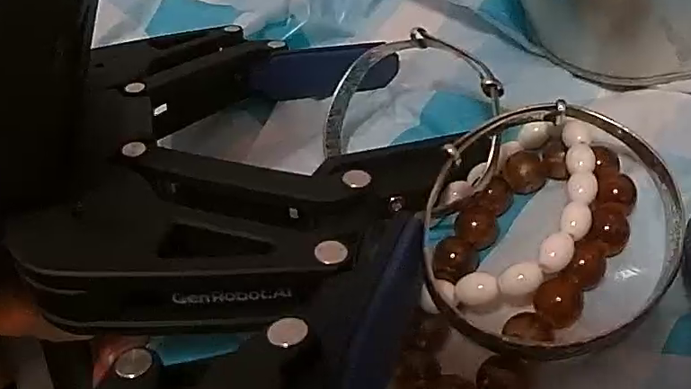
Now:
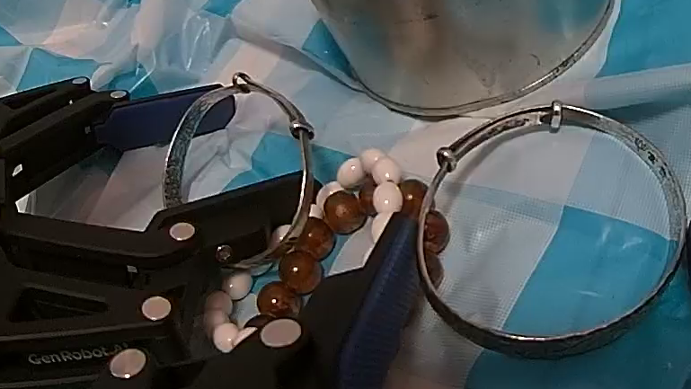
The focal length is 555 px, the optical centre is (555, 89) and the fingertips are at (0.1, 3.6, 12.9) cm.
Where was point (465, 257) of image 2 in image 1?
[655, 222]
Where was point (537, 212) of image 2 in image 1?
out of view
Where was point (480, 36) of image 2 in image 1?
[684, 10]
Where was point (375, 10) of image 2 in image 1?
out of view
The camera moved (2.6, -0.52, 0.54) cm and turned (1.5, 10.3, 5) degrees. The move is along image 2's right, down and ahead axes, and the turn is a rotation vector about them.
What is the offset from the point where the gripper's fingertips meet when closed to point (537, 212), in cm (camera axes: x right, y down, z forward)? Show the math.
Same point in image 1: out of view, so can't triangulate
Depth ≈ 13.3 cm
Right of the camera = (x − centre x) × depth / focal length = (537 − 555) × 13.3 / 555 = -0.4 cm
Down from the camera = (y − centre y) × depth / focal length = (212 − 89) × 13.3 / 555 = 2.9 cm
Offset = (right, down, depth) − fingertips = (-0.4, 2.9, 13.3) − (0.1, 3.6, 12.9) = (-0.5, -0.7, 0.4) cm
Between the fingers? maybe
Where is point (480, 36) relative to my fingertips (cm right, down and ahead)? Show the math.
Same point in image 1: (684, 10)
Lens distortion: small
With the camera's turn undone = (684, 10) rotated by (-1.5, -10.3, -5) degrees = (575, 20)
Shift in x = 575 − 480 = 95 px
Pixels from centre = 575 − 555 = 20 px
Depth = (focal length × move right − pixels from centre × move ahead) / shift = (555 × 2.6 − 20 × 0.54) / 95 = (1443 − 10.8) / 95 = 1432.2 / 95 = 15.1 cm
Right of the camera = (x − centre x) × depth / focal length = (480 − 555) × 15.1 / 555 = -2.0 cm
Down from the camera = (y − centre y) × depth / focal length = (36 − 89) × 15.1 / 555 = -1.4 cm
Offset = (right, down, depth) − fingertips = (-2.0, -1.4, 15.1) − (0.1, 3.6, 12.9) = (-2.1, -5.0, 2.2) cm
Between the fingers? no
